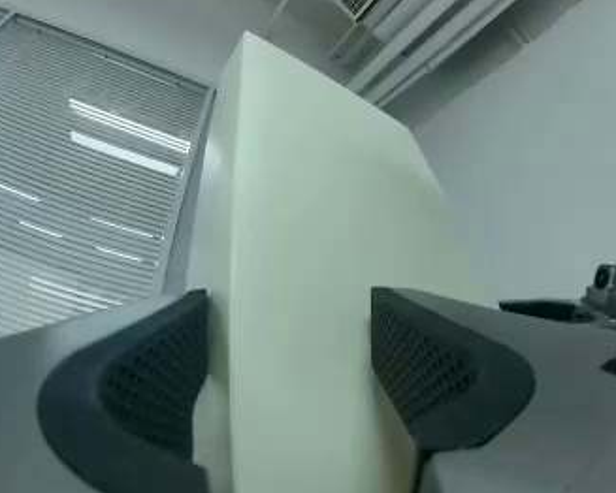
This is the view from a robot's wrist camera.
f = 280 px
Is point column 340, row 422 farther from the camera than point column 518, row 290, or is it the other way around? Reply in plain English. The more distant is point column 518, row 290.
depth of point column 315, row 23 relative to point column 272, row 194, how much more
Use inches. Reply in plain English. 67.9 in.
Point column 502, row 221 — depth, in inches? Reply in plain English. I'd say 48.2 in.
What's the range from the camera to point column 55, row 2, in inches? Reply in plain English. I'd say 30.0 in.
